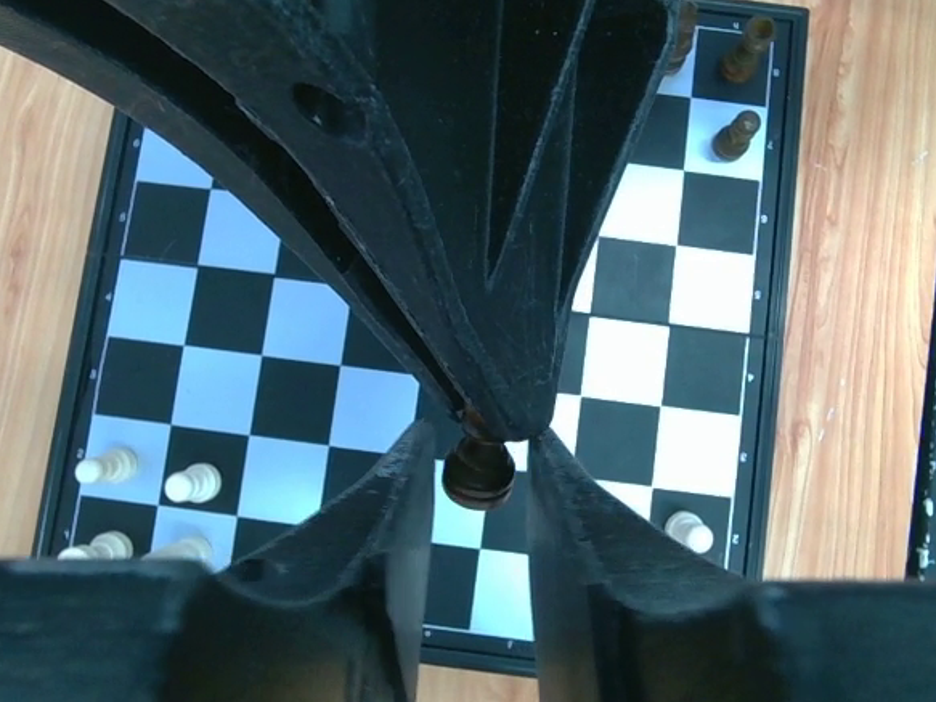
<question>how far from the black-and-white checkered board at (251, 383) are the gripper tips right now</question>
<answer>189 mm.</answer>
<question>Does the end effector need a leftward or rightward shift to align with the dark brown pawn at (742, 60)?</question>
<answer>Right.</answer>
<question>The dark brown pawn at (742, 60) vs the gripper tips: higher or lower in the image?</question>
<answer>Higher.</answer>
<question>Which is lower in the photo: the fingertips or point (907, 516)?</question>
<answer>Point (907, 516).</answer>
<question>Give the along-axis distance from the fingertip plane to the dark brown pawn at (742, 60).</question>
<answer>217 mm.</answer>
